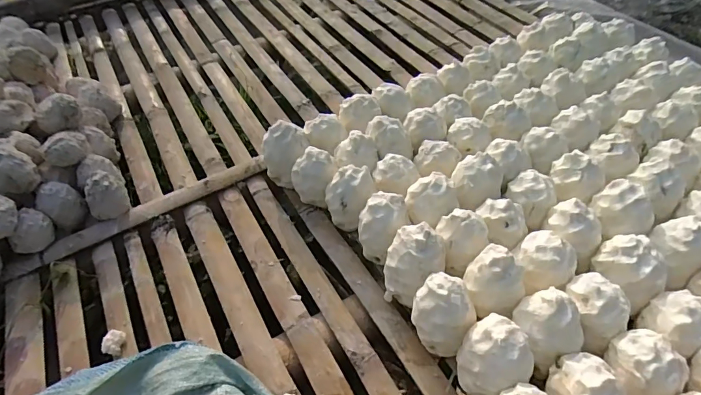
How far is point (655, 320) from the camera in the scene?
54.0 centimetres

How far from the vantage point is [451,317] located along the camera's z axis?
527 mm

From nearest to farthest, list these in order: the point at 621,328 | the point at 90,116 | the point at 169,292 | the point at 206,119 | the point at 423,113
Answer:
the point at 621,328, the point at 169,292, the point at 423,113, the point at 90,116, the point at 206,119

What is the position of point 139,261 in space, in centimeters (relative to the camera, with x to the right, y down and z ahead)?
(-35.9, 10.9, 71.5)

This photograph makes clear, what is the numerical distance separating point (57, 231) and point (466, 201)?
2.316 ft

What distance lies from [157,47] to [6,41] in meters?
0.353

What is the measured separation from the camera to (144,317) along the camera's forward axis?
64.8 cm

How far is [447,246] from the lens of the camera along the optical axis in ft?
2.016

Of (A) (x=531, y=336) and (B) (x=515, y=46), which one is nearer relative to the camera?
(A) (x=531, y=336)

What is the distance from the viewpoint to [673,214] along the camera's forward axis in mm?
656

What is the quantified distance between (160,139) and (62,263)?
331 mm

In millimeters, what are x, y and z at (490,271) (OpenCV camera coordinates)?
(181, 96, 547)

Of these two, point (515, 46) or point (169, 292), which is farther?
point (515, 46)

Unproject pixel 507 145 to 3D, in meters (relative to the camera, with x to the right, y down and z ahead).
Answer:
(0.263, -0.088, 0.704)

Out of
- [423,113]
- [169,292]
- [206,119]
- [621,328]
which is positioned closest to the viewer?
[621,328]

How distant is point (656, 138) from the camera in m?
0.731

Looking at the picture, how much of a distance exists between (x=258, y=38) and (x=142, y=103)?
1.210 feet

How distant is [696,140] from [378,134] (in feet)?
1.786

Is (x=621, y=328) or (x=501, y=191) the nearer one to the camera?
(x=621, y=328)

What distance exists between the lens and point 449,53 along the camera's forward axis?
1.110 m

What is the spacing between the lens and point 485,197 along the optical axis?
662 millimetres

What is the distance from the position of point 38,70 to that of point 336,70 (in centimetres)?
66.6

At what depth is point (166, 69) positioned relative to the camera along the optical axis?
1.089 meters
